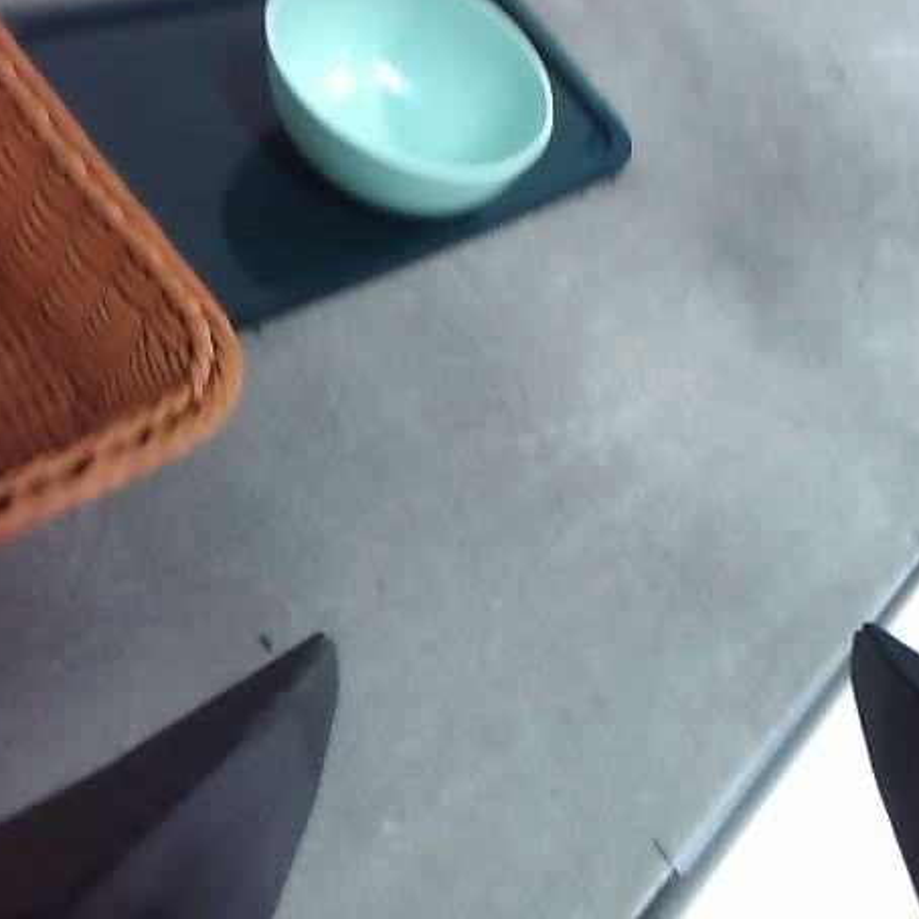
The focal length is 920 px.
Along the camera's viewing axis, the wicker basket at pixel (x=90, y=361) is thirty centimetres out.
Only counting the approach direction, the teal bowl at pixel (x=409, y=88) is forward of the fingertip plane by thirty-six centimetres.
Lining my fingers up with the teal bowl takes a sideways move of nine centimetres left.
Taken left-right from the claw, the wicker basket is located seventeen centimetres left.
In the gripper's camera frame, the direction toward the teal bowl is up.
